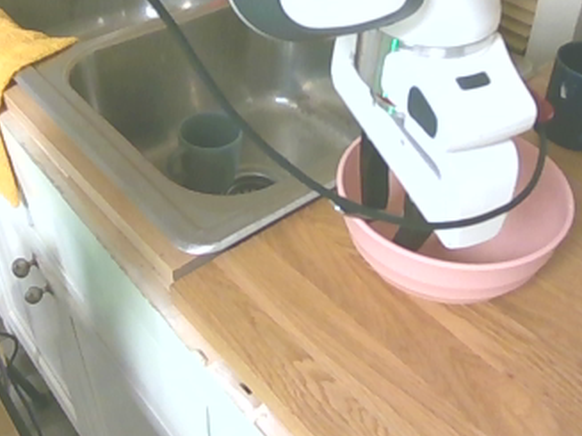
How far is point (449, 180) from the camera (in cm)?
41.3
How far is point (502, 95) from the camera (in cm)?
41.1
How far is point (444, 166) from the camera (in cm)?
41.4
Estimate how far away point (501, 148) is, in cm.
41.7
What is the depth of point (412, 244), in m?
0.525
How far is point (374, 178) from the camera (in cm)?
57.1
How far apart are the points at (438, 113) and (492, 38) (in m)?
0.065
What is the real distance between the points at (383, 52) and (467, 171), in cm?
8.7
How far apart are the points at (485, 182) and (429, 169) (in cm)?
4.2
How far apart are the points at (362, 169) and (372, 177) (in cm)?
1.2
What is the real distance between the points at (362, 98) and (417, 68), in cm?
11.5
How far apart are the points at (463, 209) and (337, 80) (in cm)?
18.5
